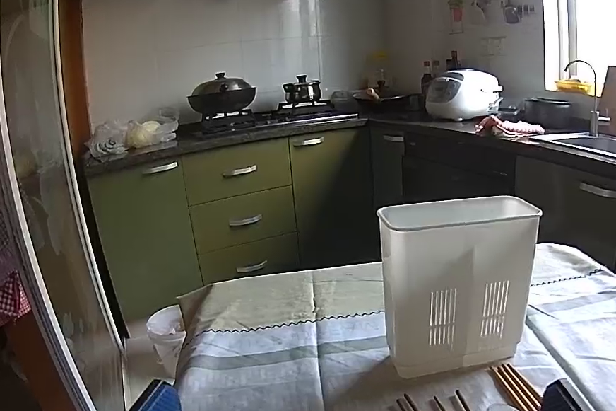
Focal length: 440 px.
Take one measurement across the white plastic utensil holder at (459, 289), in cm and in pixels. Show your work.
Real size ≈ 16.9 cm
Edges: (458, 199), (468, 368)
Apparent size = √((468 − 458)² + (368 − 199)²) = 169 px
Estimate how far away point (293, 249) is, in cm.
203.9
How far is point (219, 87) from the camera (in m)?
1.75
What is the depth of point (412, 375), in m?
0.42
